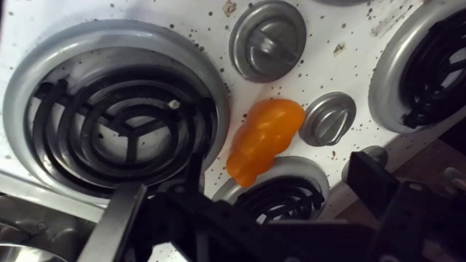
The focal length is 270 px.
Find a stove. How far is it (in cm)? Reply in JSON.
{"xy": [336, 71], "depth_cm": 20.9}
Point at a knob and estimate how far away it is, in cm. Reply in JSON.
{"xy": [330, 119], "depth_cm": 22.2}
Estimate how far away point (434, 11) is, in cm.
19.3
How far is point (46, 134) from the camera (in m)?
0.16
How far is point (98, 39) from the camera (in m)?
0.14
